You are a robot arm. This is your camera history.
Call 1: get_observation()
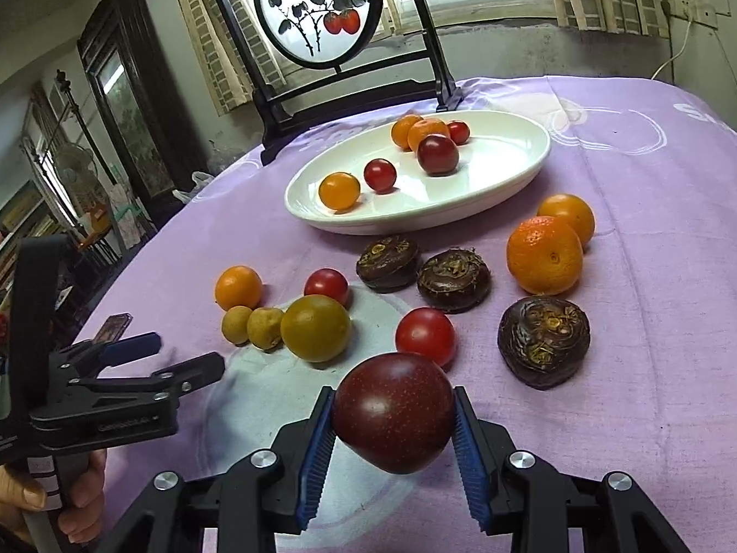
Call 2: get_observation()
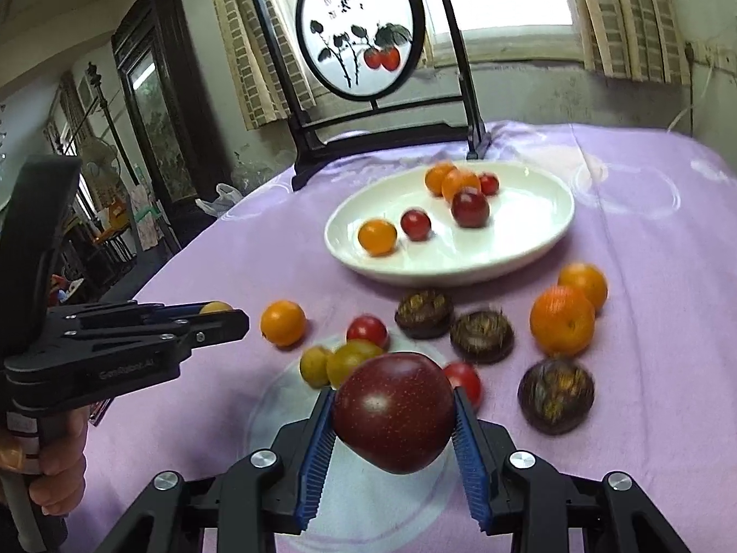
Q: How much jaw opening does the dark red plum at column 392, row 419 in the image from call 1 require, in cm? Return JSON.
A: {"result_cm": 3.9}
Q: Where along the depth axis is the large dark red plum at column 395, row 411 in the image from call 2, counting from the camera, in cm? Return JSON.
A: {"result_cm": 9.6}
